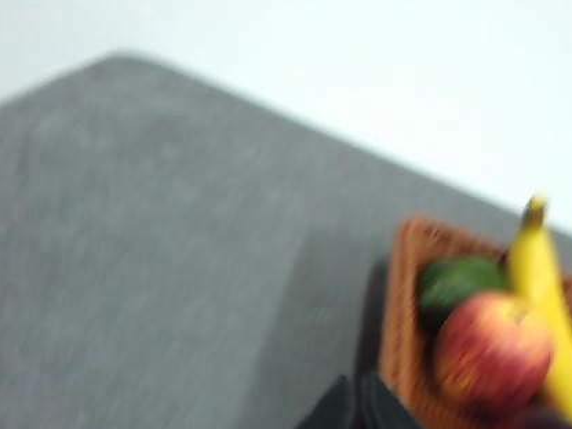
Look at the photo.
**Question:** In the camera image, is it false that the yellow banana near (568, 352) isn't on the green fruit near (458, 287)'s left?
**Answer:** no

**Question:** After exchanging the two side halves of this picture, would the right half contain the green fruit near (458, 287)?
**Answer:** no

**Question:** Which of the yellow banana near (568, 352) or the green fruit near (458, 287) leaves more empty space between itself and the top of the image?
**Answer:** the yellow banana

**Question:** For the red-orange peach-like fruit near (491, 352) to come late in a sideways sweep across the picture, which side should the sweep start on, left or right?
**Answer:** left

